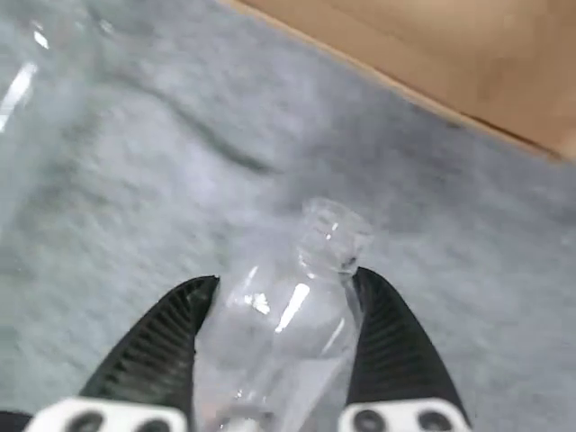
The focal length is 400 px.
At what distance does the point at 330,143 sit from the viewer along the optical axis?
148 mm

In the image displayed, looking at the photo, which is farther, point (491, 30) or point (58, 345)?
point (58, 345)

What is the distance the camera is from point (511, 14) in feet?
0.427

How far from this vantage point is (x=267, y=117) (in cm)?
14.5

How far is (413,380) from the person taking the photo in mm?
87

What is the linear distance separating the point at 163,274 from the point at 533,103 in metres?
0.154

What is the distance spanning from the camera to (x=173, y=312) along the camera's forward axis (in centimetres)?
10.8

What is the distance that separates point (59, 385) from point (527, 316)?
216mm

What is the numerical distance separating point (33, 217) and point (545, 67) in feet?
0.638

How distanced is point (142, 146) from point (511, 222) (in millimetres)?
142

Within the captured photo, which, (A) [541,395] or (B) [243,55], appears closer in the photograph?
(B) [243,55]

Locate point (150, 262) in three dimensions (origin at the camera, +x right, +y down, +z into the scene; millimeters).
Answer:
(-60, 19, 168)

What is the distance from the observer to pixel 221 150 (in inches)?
5.98

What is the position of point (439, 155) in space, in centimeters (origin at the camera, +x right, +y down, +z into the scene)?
(5.2, -2.2, 14.8)

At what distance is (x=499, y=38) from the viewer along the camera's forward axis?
0.436 feet

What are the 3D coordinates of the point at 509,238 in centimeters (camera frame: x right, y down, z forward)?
(8.4, 0.9, 16.0)

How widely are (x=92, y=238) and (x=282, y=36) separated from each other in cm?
10.8

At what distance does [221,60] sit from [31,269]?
118 millimetres

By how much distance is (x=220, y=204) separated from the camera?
0.519ft

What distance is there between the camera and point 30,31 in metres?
0.135
